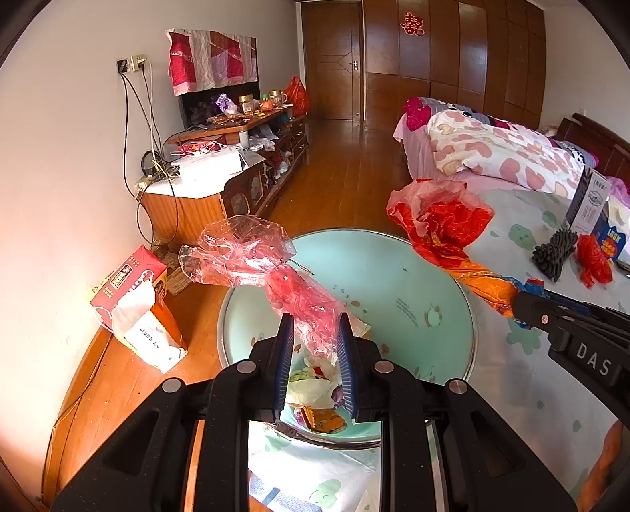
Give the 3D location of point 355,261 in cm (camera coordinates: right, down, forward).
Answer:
(4.9, 0.6, 29.8)

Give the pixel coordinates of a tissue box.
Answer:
(142, 305)

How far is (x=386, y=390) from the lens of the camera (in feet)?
0.22

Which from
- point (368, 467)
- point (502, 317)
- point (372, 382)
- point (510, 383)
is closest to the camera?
point (372, 382)

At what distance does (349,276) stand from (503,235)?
0.21m

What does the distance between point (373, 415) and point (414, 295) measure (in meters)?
0.23

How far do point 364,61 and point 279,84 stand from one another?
114.5 cm

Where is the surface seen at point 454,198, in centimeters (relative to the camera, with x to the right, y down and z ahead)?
(8.2, -3.4, 12.7)

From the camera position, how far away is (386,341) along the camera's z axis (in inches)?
13.29

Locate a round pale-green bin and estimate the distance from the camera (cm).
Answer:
(454, 317), 20.4 cm

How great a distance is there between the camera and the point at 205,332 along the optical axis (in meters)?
0.84

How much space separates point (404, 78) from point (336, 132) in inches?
47.65

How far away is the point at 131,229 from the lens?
36.20 inches

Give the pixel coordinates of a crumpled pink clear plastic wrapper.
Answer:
[250,257]

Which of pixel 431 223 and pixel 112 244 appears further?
pixel 112 244

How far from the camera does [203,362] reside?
748mm

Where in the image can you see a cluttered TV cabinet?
(182, 211)

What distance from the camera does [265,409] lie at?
6.1 cm

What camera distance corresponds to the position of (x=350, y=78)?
298.4 cm

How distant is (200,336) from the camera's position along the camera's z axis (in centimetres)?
83.1

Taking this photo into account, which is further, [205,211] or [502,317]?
[205,211]
